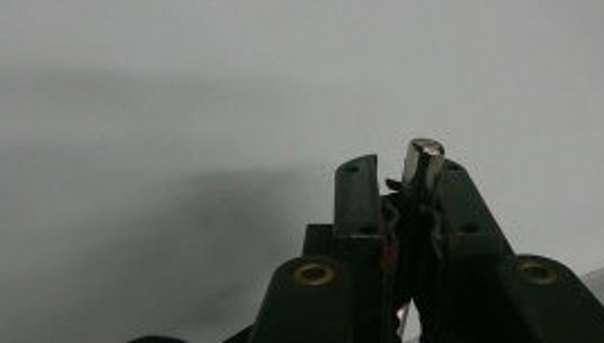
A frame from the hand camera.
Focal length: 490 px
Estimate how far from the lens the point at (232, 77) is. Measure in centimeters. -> 14.2 cm.
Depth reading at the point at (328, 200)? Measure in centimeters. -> 13.8 cm.
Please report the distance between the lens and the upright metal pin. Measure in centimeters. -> 8.4 cm.
